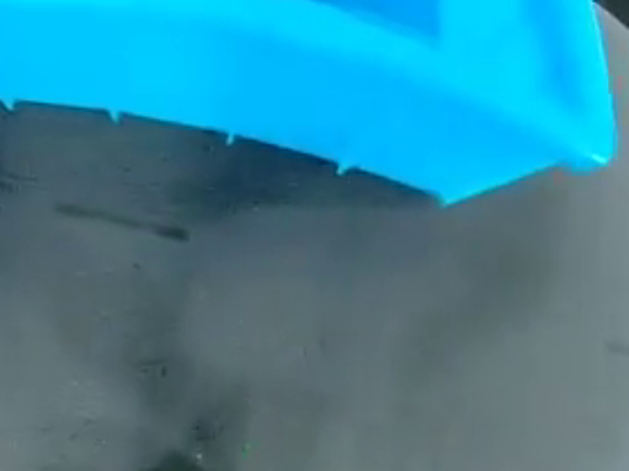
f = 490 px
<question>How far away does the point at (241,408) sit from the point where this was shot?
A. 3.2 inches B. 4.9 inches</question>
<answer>B.</answer>
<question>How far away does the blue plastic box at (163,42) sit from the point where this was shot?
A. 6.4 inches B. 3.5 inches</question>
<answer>B.</answer>
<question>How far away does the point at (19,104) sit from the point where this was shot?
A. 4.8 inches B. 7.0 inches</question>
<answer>A.</answer>
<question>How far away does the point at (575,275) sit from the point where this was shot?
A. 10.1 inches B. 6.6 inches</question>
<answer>B.</answer>
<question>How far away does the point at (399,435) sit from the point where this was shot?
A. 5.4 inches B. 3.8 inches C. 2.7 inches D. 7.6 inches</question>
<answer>A.</answer>
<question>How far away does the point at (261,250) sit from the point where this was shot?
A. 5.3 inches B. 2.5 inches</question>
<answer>A.</answer>
